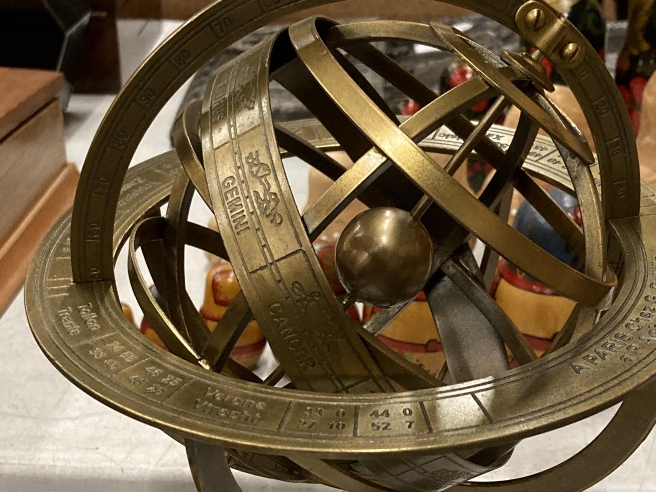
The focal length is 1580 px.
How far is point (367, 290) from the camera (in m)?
0.493
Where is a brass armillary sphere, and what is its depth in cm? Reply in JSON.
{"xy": [333, 376], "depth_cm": 48.3}
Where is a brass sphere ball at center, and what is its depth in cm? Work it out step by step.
Pixel: (384, 257)
Endpoints: (379, 307), (389, 208)
Size in the image = sqrt((389 - 379)^2 + (307 - 208)^2) = 100 px
Real size ≈ 3.1 cm
Depth = focal length * real size / size in the image = 1580 * 3.1 / 100 = 49.0 cm
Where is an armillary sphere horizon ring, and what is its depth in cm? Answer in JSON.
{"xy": [427, 411], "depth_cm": 46.6}
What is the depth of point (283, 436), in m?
0.457
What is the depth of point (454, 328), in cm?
55.6
